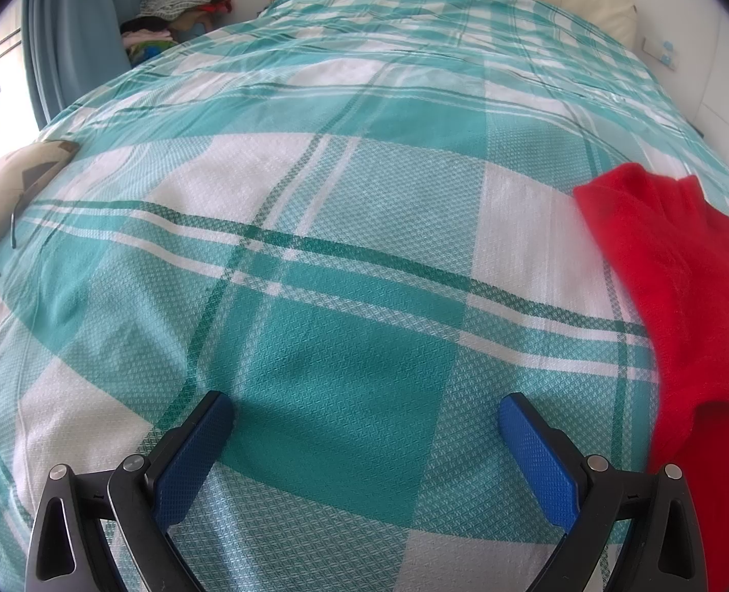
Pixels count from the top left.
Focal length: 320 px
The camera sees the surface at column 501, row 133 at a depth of 16.3 centimeters.
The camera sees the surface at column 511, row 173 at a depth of 14.6 centimeters.
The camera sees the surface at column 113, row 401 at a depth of 8.9 centimeters.
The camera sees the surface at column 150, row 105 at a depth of 26.3 centimeters.
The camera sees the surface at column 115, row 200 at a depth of 15.0 centimeters.
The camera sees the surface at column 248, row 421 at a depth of 9.4 centimeters.
